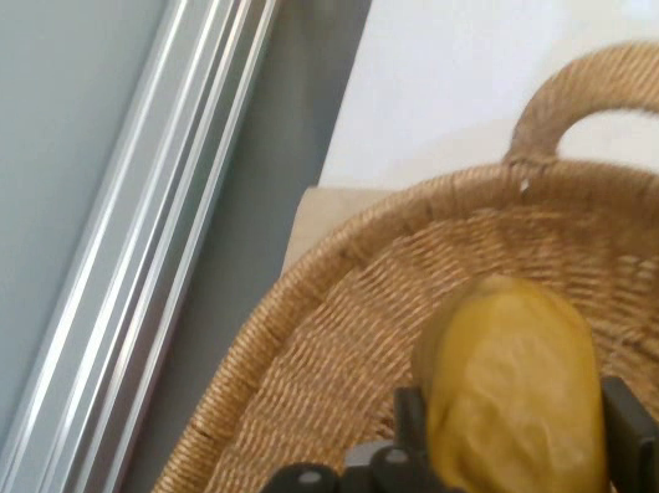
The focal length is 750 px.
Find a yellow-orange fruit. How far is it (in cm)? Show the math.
Pixel: (519, 410)
Edge pixels: (426, 418), (601, 400)
Size in pixels = sqrt((601 - 426)^2 + (418 - 400)^2) = 176 px
True size: about 3.9 cm
Depth = focal length * true size / size in pixels = 750 * 3.9 / 176 = 16.6 cm
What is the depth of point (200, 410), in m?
0.321
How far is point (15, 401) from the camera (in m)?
0.538
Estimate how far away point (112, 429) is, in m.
0.535
